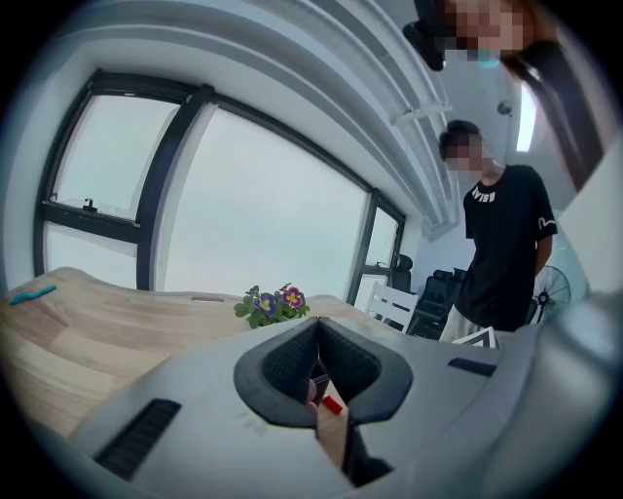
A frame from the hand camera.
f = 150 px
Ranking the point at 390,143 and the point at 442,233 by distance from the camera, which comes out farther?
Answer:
The point at 442,233 lies farther out.
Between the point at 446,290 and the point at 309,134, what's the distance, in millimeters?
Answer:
Roughly 2746 mm.
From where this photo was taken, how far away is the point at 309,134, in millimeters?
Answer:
About 888 mm from the camera.
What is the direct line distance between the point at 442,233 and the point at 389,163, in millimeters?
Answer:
Around 2229 mm, point to point.
